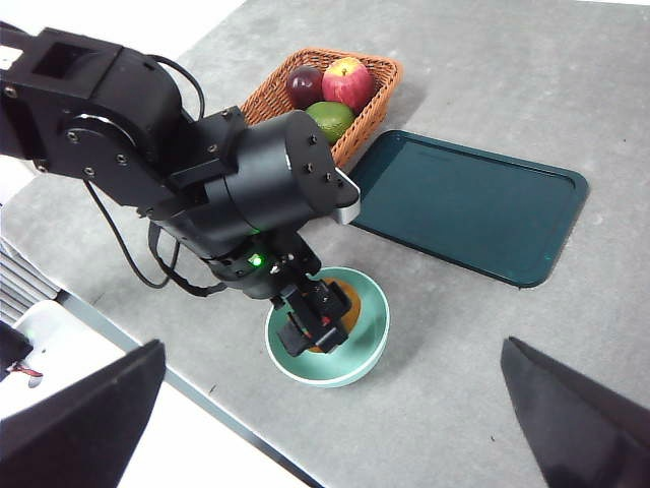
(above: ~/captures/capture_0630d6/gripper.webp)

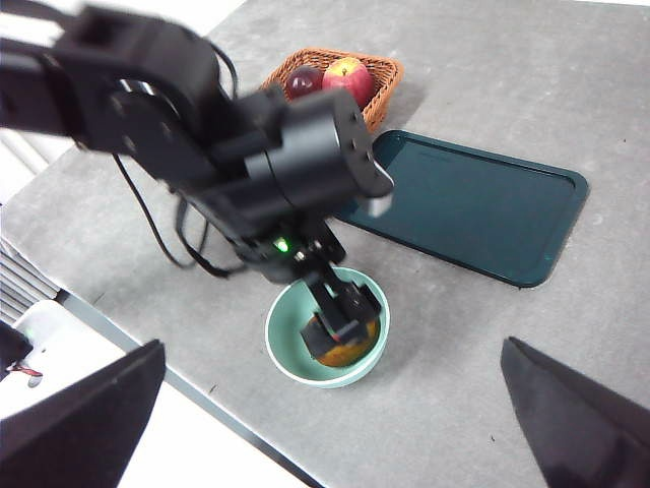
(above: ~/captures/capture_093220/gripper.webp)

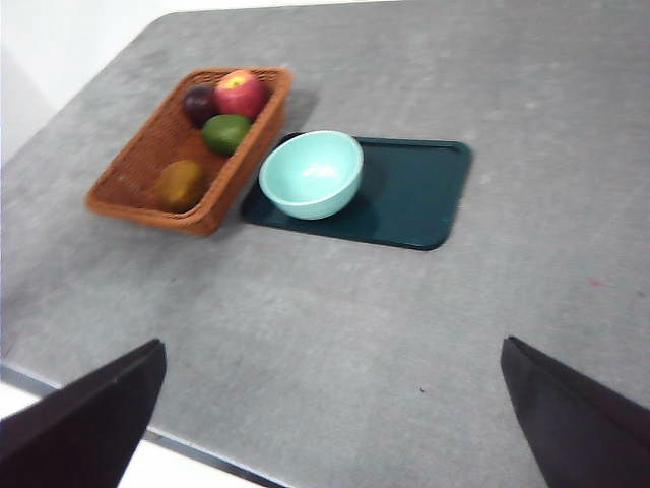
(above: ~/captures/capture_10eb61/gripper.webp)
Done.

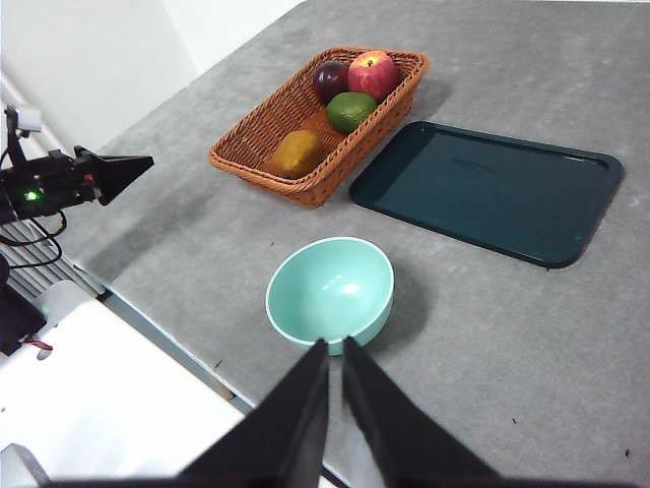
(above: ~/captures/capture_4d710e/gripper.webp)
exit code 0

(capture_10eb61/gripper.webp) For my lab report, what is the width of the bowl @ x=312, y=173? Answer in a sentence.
The width of the bowl @ x=312, y=173 is 0.123 meters.
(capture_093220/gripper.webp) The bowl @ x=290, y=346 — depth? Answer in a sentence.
In camera coordinates, the bowl @ x=290, y=346 has a depth of 0.450 meters.
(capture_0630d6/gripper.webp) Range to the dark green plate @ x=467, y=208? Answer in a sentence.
From where the picture was taken, the dark green plate @ x=467, y=208 is about 0.530 meters away.
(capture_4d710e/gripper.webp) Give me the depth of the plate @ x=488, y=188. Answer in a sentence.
Looking through the camera, the plate @ x=488, y=188 is about 0.512 meters away.
